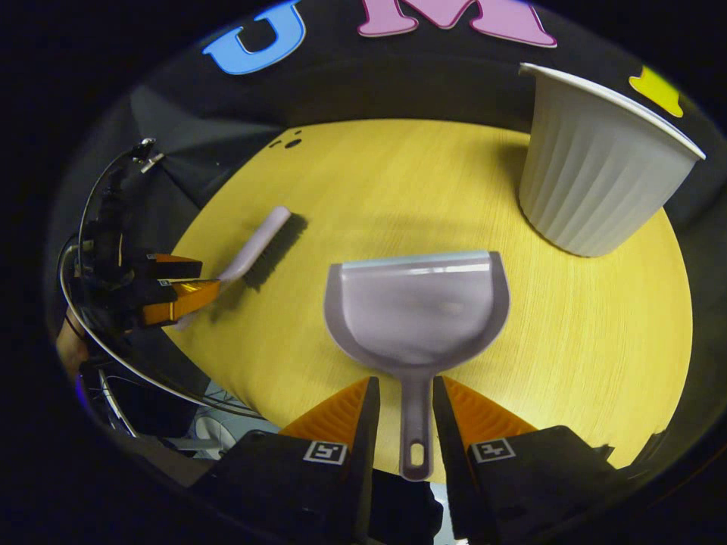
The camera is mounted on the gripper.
Of the two, the lilac dustpan located at [416, 314] and the spot at pixel [207, 248], the one nearest the camera is the lilac dustpan located at [416, 314].
The straight-line distance between the spot at pixel [460, 298] and the spot at pixel [288, 397] is 20.8 cm.
From where the picture was taken, the spot at pixel [363, 329] is about 22.6 cm away.
The range from the camera to the spot at pixel [322, 369] is 22.1 cm.
The camera is separated from the spot at pixel [578, 338] by 15.6 cm.
The distance from the camera to the spot at pixel [460, 298] is 20.9 cm.
From where the picture was taken, the spot at pixel [288, 397] is about 21.3 cm away.
The distance from the camera to the spot at pixel [429, 298] is 21.8 cm.
